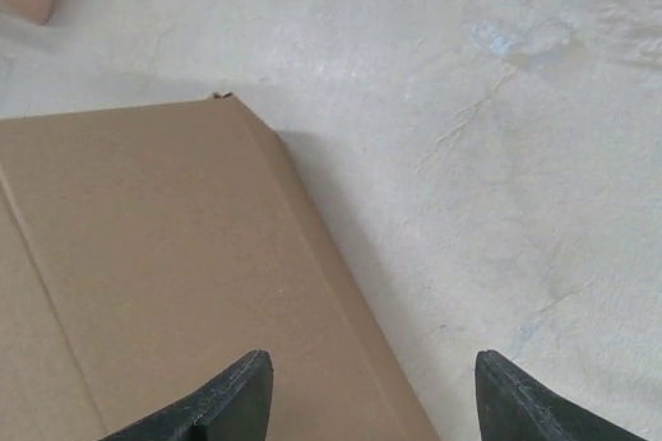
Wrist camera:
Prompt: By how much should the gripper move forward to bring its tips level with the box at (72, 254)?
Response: Roughly 39 millimeters.

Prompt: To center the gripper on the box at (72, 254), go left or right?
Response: Left.

